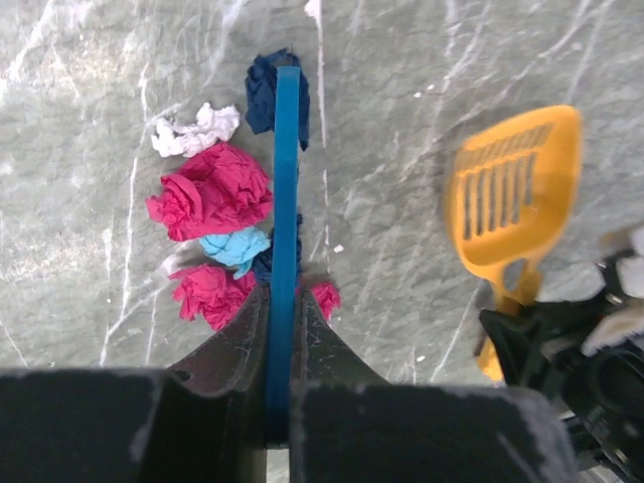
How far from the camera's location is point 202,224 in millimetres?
257

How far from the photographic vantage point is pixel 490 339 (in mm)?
358

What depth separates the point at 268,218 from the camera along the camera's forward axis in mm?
297

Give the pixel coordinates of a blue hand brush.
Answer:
(287, 181)

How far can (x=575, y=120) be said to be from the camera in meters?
0.321

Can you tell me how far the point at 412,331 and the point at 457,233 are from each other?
0.325 feet

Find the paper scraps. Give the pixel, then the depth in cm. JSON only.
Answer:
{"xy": [212, 191], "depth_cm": 25.6}

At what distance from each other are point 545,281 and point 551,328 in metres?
0.145

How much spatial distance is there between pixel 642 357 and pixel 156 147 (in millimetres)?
316

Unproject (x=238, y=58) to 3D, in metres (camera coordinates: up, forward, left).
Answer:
(0.109, 0.258, 0.050)

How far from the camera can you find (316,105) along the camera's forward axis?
0.928ft

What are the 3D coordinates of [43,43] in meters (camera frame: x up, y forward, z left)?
(0.106, 0.226, 0.149)

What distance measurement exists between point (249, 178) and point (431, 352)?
23.9 centimetres

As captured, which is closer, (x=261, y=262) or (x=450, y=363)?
(x=261, y=262)

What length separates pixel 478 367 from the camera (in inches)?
16.63

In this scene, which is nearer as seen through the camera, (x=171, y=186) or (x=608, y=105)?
(x=171, y=186)

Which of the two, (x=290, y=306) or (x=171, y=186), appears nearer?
(x=290, y=306)

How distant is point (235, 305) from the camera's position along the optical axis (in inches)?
11.53

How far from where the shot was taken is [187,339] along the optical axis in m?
0.316
